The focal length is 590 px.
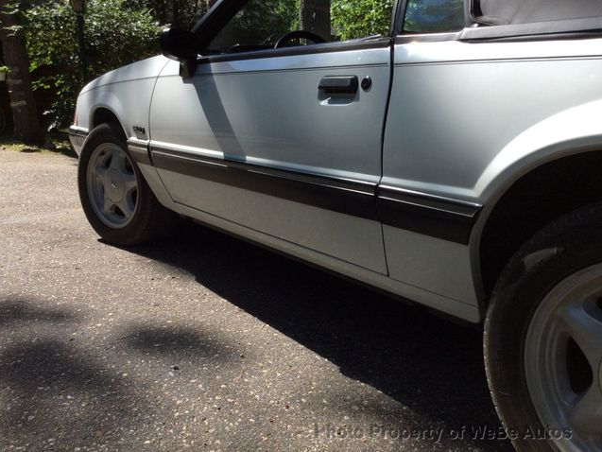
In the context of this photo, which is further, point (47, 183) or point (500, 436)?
point (47, 183)

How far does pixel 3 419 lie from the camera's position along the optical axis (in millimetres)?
2064

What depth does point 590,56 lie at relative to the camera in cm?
150

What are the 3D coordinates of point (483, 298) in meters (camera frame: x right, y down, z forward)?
(0.59, 0.23, 1.92)

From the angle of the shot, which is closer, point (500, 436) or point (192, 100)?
point (500, 436)

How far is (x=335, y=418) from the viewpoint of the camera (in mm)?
2102

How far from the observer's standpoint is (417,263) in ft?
6.72

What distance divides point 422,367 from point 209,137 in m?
1.46

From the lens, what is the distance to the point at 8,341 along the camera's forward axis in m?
2.62

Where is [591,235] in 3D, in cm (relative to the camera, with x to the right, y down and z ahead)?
(73, 2, 148)

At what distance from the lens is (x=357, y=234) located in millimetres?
2238

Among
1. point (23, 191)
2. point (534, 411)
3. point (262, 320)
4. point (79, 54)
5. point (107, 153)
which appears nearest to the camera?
point (534, 411)

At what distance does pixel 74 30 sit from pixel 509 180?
823 centimetres

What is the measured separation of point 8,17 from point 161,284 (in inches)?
281

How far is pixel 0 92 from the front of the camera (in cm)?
1090

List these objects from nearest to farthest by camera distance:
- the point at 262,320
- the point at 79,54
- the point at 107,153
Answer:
the point at 262,320, the point at 107,153, the point at 79,54

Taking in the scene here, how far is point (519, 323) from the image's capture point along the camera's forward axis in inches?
65.5

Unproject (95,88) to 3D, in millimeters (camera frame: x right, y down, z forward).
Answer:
(-1328, -890, 3823)

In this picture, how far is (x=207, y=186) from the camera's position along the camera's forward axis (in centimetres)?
302

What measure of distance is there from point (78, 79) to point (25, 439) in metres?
7.63

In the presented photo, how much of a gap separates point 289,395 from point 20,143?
341 inches

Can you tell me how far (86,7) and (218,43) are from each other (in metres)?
6.53

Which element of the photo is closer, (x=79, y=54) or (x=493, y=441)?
(x=493, y=441)
